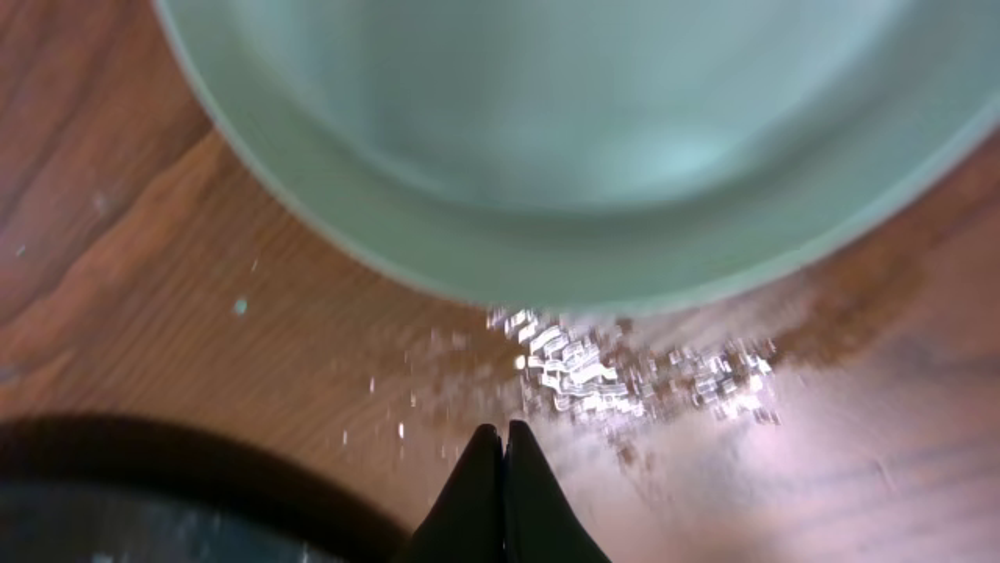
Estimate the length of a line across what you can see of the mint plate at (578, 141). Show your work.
True size ≈ 20.1 cm
Edge pixels: (242, 158), (960, 158)
Size in pixels = 960 - 242 = 718 px
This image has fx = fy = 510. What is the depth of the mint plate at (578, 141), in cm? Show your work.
Depth = focal length * true size / size in pixels = 510 * 20.1 / 718 = 14.3 cm
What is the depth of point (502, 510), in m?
0.073
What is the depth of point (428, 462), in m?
0.202
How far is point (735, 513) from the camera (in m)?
0.194
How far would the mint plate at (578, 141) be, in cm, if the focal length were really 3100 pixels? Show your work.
Depth = focal length * true size / size in pixels = 3100 * 20.1 / 718 = 86.8 cm
